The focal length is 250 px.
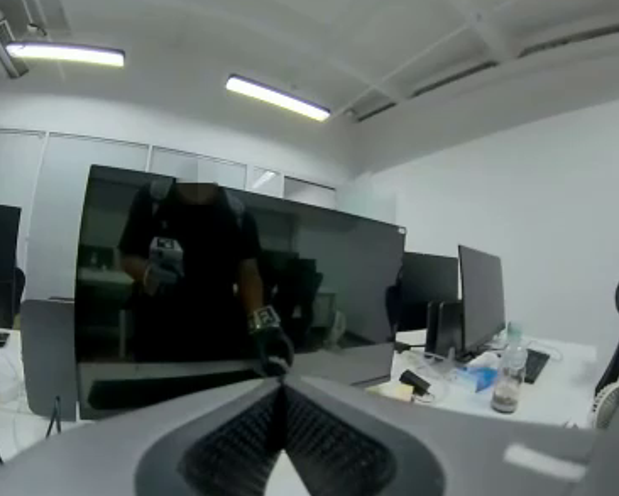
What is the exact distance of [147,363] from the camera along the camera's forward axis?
28.7 centimetres

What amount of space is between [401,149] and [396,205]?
2.513 ft

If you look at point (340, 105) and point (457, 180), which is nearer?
point (457, 180)

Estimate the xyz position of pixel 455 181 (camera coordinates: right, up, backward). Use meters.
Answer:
(1.593, 0.712, -2.597)

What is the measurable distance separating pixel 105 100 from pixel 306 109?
222.2 centimetres

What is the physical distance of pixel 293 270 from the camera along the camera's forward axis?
415 mm

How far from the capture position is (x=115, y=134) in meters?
2.122

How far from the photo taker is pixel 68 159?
6.097 ft

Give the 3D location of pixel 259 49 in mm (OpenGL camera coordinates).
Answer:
(-512, 2325, -2520)

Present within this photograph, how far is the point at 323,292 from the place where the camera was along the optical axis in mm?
449

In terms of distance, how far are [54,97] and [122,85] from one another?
78.0 centimetres

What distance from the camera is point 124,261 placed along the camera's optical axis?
0.278 m

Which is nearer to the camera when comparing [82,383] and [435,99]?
[82,383]

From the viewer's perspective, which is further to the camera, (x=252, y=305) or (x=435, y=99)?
(x=435, y=99)

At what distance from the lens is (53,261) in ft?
5.839

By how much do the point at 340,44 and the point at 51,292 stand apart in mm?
4077

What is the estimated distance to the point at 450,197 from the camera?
263.3 cm
